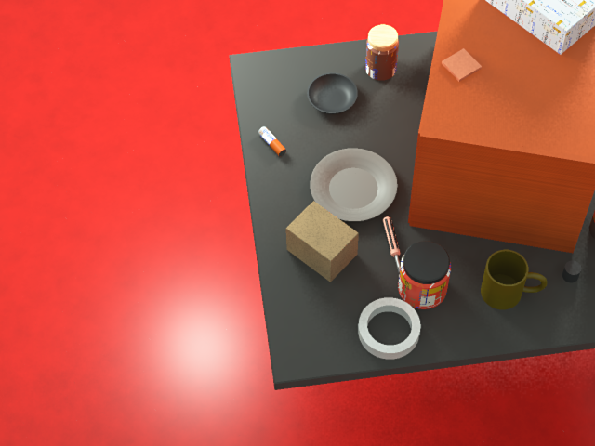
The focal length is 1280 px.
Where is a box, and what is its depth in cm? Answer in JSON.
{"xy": [322, 241], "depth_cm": 218.9}
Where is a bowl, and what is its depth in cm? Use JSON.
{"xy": [332, 93], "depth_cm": 244.1}
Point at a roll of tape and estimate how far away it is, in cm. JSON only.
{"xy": [392, 308], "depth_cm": 218.9}
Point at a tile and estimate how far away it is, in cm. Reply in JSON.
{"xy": [461, 65], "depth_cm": 211.7}
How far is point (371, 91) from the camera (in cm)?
244.7
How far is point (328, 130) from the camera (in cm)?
240.1
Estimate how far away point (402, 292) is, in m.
2.192
